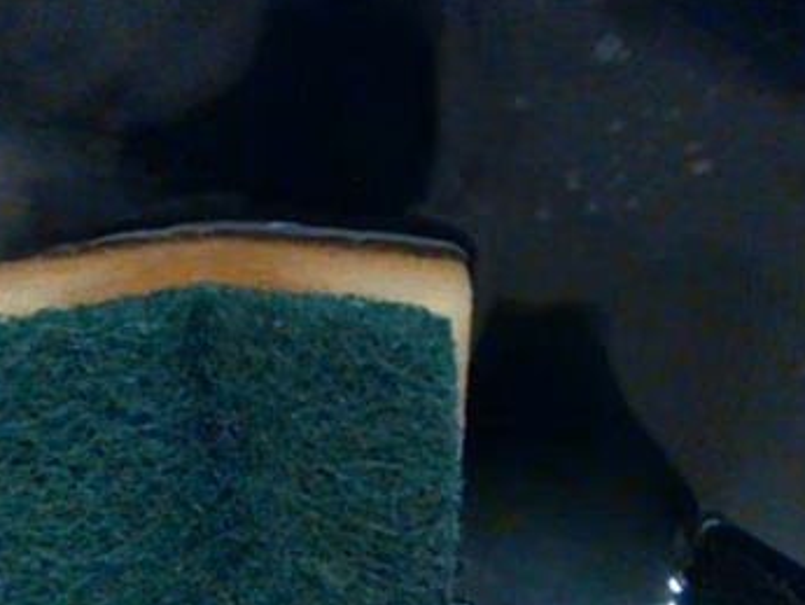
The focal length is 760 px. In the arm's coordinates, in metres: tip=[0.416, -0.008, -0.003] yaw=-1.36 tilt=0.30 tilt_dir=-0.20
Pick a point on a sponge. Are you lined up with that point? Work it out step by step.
Sponge: at (183, 489)
Going straight down, the gripper lands at: (369, 578)
Offset right in the picture ~ -0.021 m
Offset up in the picture ~ 0.019 m
Picture right, in the arm's axes = (cos(yaw), sin(yaw)) = (cos(-1.36), sin(-1.36)) = (0.209, -0.978)
Picture up, in the arm's axes = (-sin(yaw), cos(yaw)) = (0.978, 0.209)
Move = offset right * picture right + offset up * picture up = -0.021 * (0.209, -0.978) + 0.019 * (0.978, 0.209) = (0.014, 0.025) m
Goal = tip + move = (0.416, -0.008) + (0.014, 0.025) = (0.430, 0.017) m
Length of the move = sqrt(0.014**2 + 0.025**2) = 0.029 m
Lined up (within 0.02 m)? 0.029 >= 0.02, so no
